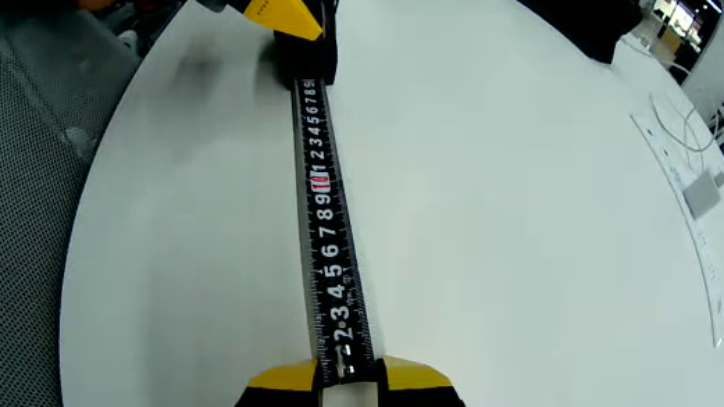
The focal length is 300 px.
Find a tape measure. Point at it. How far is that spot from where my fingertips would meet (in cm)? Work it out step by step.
Where the fingertips would meet: at (349, 356), depth ~ 12.5 cm
Tape measure: at (336, 310), depth ~ 12.0 cm
Forward = object depth - fingertip depth = 12.0 - 12.5 = -0.5 cm
Right of the fingertips ~ -0.5 cm
Down from the fingertips ~ -2.4 cm
Total distance = sqrt(forward**2 + right**2 + down**2) = sqrt((-0.5)**2 + (-0.5)**2 + (-2.4)**2) = 2.5 cm
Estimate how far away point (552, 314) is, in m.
0.13
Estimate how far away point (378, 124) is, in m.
0.18
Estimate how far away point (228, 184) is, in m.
0.17
